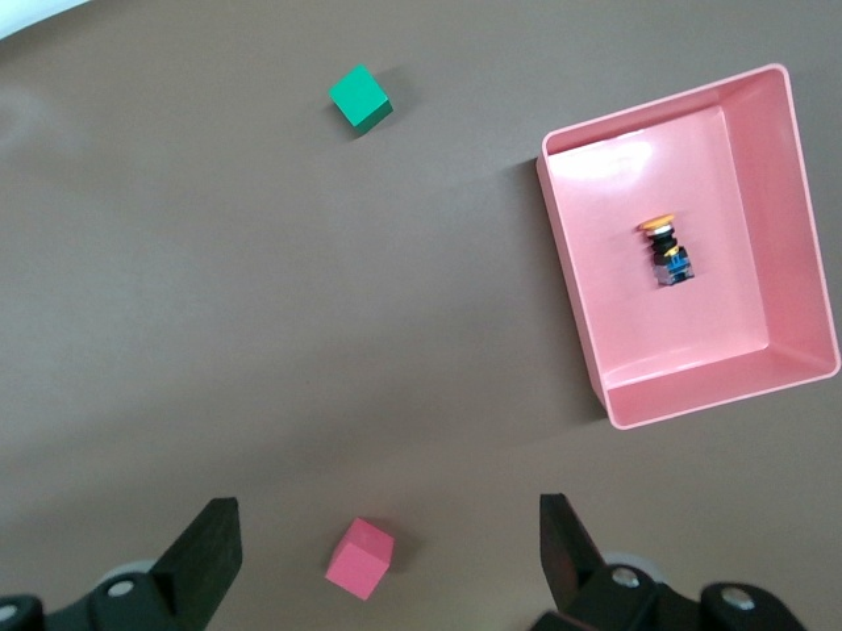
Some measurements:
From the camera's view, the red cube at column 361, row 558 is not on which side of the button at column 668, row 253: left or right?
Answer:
Right.
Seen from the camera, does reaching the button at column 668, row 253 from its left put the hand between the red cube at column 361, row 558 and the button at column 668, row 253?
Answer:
Yes.
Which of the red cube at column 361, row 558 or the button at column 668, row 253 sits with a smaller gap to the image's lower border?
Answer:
The red cube.
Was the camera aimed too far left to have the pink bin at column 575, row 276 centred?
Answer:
Yes.
